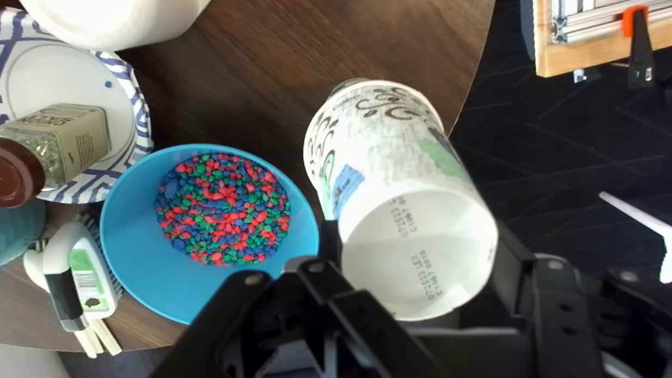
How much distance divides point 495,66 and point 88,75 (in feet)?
4.361

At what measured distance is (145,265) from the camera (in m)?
0.355

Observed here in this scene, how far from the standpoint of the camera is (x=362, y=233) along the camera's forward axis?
0.147 metres

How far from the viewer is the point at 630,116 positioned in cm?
146.9

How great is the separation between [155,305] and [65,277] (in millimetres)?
76

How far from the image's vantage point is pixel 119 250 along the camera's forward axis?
1.099ft

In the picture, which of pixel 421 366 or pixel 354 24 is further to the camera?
pixel 354 24

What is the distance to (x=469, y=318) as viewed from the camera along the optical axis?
6.031 ft

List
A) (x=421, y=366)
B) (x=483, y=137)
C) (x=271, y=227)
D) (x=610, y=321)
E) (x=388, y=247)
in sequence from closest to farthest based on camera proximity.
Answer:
(x=421, y=366), (x=610, y=321), (x=388, y=247), (x=271, y=227), (x=483, y=137)

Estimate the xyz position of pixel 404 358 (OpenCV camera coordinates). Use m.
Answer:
(0.013, 0.033, 0.077)

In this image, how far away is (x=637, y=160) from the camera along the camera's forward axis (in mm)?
1550

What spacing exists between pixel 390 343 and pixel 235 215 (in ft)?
1.002

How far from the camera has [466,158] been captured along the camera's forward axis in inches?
59.61

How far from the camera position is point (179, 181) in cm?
35.4

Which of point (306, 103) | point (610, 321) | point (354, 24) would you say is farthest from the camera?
point (306, 103)

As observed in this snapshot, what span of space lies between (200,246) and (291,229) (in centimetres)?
8.9

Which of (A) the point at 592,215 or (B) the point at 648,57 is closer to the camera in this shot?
(B) the point at 648,57

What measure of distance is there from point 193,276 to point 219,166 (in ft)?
0.374

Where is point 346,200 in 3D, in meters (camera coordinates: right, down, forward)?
(0.004, 0.004, 0.156)

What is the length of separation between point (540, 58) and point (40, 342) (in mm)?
754

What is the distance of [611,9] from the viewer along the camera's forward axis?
0.533 m

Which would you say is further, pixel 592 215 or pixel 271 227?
pixel 592 215

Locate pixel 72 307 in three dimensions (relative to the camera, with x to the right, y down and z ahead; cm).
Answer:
(-22.7, 10.3, 34.8)
